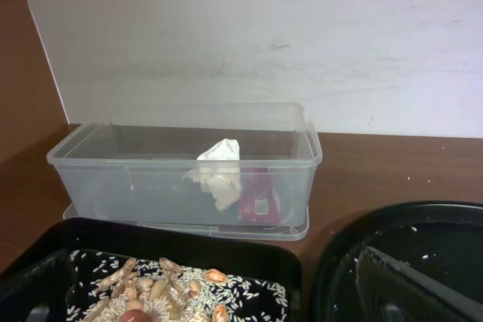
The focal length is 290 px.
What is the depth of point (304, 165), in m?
0.29
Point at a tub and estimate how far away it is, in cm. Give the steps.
Position in the image: (136, 179)
Endpoints: (53, 166), (315, 171)
Apparent size = sqrt((315 - 53)**2 + (171 - 166)**2) = 262 px
Physical size ~ 28.7 cm
Depth = focal length * physical size / apparent size = 290 * 28.7 / 262 = 31.8 cm
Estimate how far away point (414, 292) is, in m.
0.07
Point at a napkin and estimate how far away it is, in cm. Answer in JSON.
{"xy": [218, 170], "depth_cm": 30.0}
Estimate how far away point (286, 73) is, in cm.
56.6
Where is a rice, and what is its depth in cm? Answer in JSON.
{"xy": [206, 292], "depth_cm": 28.7}
